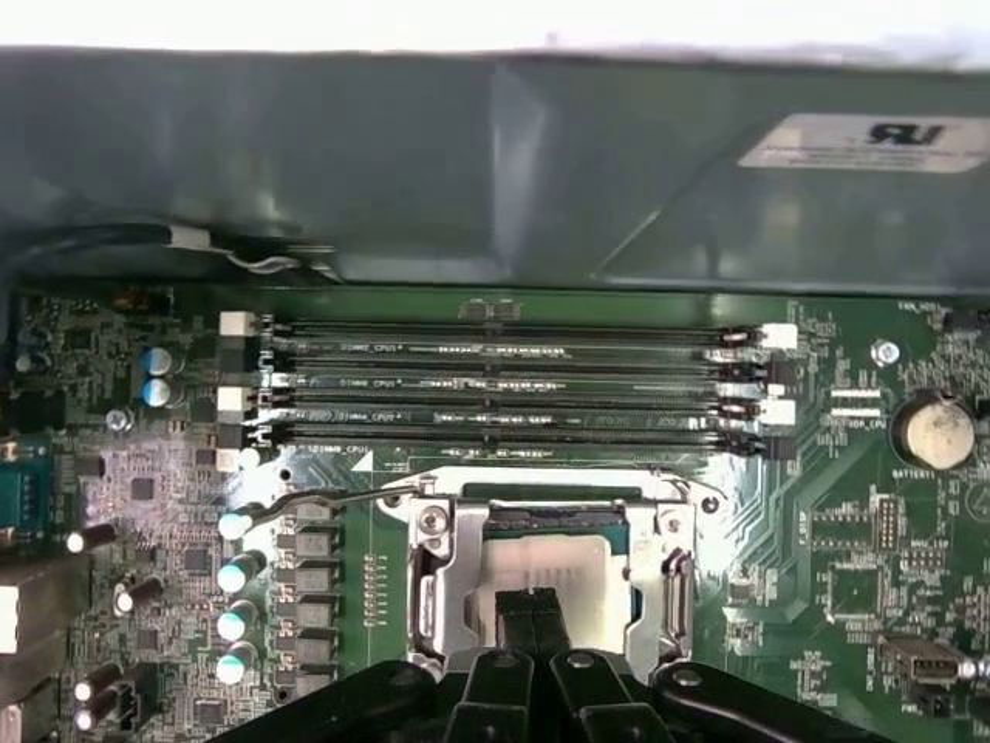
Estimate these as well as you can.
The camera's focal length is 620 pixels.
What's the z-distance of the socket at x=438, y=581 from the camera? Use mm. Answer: About 170 millimetres.
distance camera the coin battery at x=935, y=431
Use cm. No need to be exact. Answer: It's roughly 18 centimetres from the lens.
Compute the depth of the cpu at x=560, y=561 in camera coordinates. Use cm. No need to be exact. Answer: The cpu at x=560, y=561 sits about 18 centimetres away.
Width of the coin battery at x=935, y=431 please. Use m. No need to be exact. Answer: Approximately 0.02 metres.
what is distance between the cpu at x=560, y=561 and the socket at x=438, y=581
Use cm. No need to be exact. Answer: Estimated: 4 centimetres.
